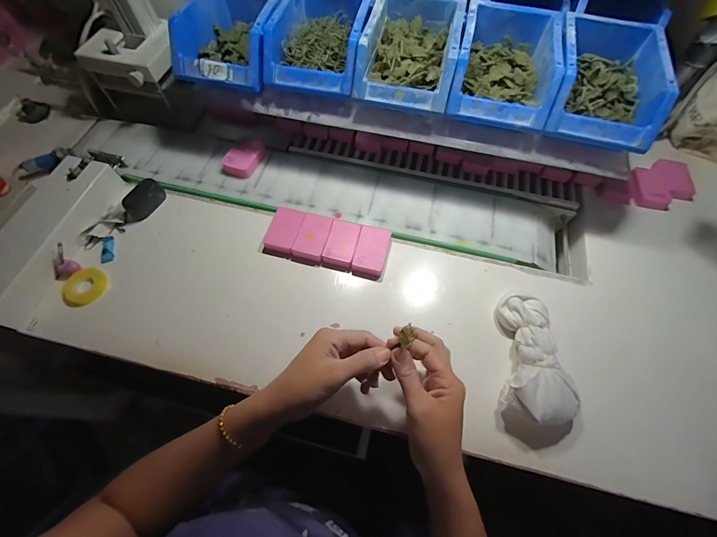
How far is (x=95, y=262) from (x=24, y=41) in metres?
0.67

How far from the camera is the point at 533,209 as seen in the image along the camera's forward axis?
514 mm

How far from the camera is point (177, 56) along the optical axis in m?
0.42

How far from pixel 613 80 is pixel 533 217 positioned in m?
0.19

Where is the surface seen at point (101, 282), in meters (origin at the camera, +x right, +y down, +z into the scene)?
(-0.360, 0.019, 0.445)

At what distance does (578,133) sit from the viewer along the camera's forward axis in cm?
39.8

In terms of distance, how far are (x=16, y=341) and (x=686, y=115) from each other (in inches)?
48.54

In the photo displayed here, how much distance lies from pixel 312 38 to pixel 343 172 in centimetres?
18.9

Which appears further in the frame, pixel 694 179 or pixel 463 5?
pixel 694 179

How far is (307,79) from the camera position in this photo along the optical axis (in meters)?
0.43

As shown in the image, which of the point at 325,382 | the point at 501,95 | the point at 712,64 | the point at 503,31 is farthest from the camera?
the point at 712,64

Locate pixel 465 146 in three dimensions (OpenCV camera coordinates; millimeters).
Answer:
(147, -167, 436)

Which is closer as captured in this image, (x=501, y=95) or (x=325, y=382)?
(x=325, y=382)

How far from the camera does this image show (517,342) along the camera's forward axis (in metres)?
0.40

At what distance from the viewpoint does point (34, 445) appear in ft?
3.18

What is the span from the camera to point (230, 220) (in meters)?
0.49

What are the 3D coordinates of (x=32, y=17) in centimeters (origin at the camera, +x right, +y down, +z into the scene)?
(-71.6, -55.3, 69.9)

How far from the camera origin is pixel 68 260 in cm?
43.8

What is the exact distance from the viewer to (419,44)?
45.3 centimetres

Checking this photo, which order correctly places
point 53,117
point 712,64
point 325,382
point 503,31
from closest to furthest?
point 325,382
point 503,31
point 712,64
point 53,117

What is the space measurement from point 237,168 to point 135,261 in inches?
8.01

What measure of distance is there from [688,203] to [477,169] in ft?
1.15

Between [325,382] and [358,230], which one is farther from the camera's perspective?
[358,230]
